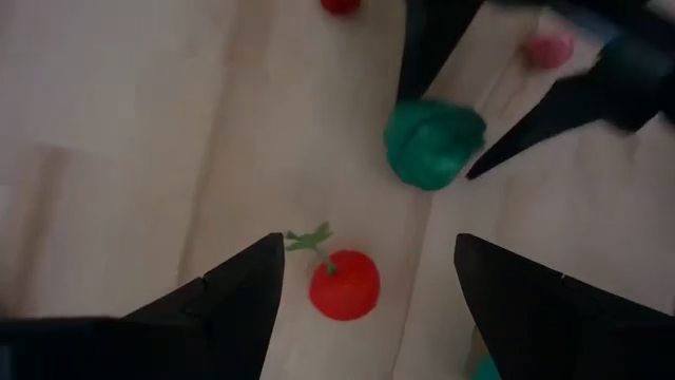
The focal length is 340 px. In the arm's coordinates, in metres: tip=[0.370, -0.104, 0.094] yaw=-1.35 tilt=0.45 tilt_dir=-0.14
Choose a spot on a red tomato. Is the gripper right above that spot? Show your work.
Red tomato: at (345, 283)
Where the gripper would land: (330, 236)
Error right in the image ≈ 0.004 m
Error up in the image ≈ -0.022 m
Image right, in the arm's axes = (cos(yaw), sin(yaw)) = (cos(-1.35), sin(-1.35)) = (0.219, -0.976)
Image up, in the arm's axes = (-sin(yaw), cos(yaw)) = (0.976, 0.219)
Move = error right × image right + error up × image up = 0.004 × (0.219, -0.976) + (-0.022) × (0.976, 0.219) = (-0.021, -0.009) m
New position = tip + move = (0.370, -0.104) + (-0.021, -0.009) = (0.349, -0.113) m
Distance to move = √((-0.021)² + (-0.009)²) = 0.023 m
Lined up (within 0.02 m)? 0.023 ≥ 0.02, so no
